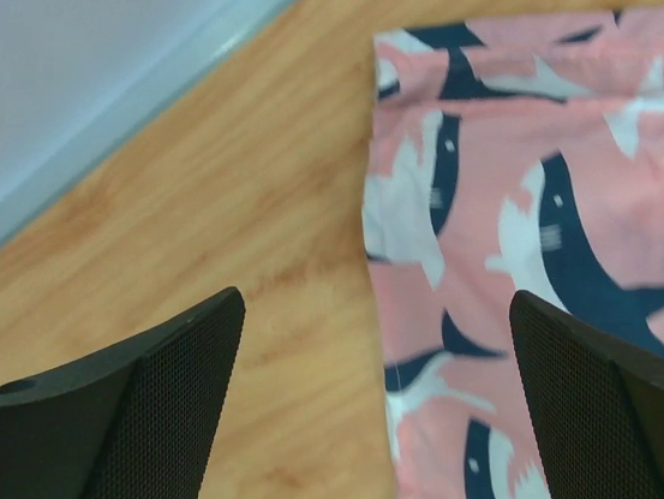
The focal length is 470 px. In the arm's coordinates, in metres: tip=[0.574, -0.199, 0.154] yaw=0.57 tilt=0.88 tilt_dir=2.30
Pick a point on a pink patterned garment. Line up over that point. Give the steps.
Pink patterned garment: pixel (564, 156)
Going straight down, the gripper lands at: (414, 277)
Gap right in the picture ≈ 0.077 m
Gap up in the picture ≈ 0.063 m
Picture right, in the arm's axes = (cos(yaw), sin(yaw)) = (cos(0.57), sin(0.57)) = (0.842, 0.540)
Picture up, in the arm's axes = (-sin(yaw), cos(yaw)) = (-0.540, 0.842)
Move = gap right · picture right + gap up · picture up = 0.077 · (0.842, 0.540) + 0.063 · (-0.540, 0.842) = (0.031, 0.095) m
Goal = tip + move = (0.574, -0.199) + (0.031, 0.095) = (0.605, -0.104) m
Length of the move = √(0.031² + 0.095²) = 0.100 m
Lined up to begin with (within 0.02 m)? 0.100 ≥ 0.02, so no
